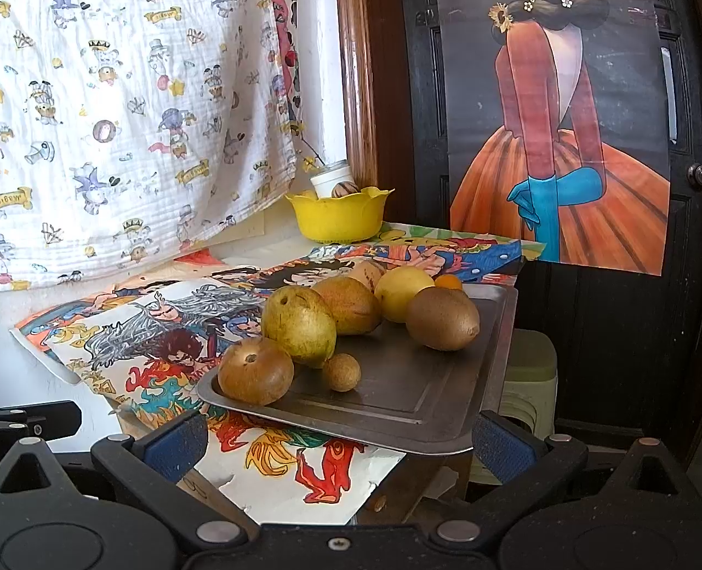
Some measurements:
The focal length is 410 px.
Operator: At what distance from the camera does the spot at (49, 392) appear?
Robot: 46.2 cm
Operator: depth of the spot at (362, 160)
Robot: 90.8 cm
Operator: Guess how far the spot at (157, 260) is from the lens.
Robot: 60.3 cm
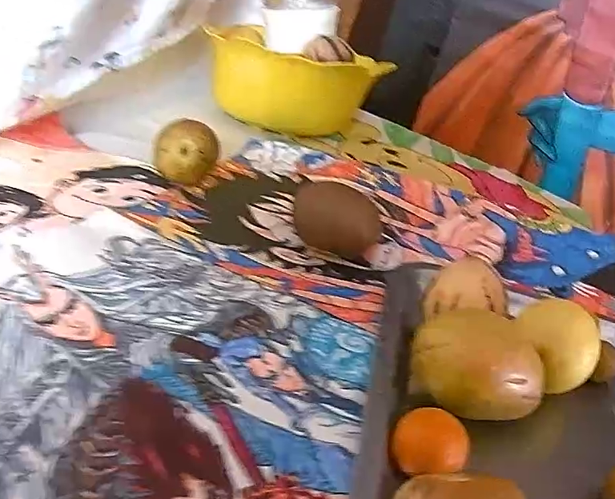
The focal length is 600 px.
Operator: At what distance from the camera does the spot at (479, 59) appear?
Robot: 92.6 cm
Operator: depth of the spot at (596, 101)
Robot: 89.0 cm
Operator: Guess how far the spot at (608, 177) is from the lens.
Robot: 92.7 cm
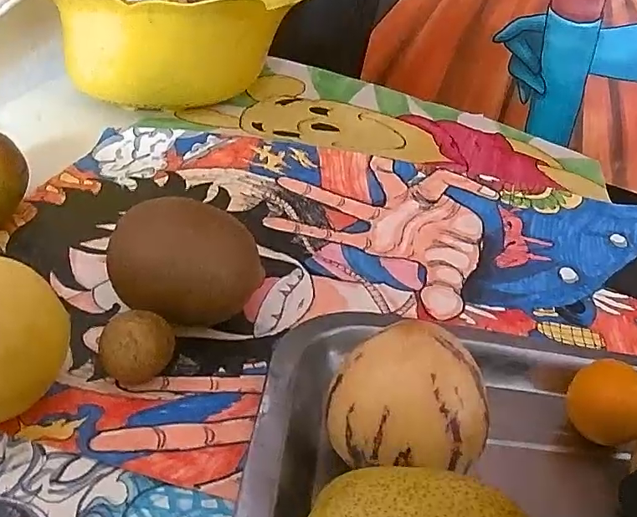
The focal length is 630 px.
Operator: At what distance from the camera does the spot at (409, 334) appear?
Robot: 18.2 cm
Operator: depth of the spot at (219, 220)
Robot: 24.5 cm
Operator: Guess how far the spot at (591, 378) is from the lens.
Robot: 21.0 cm
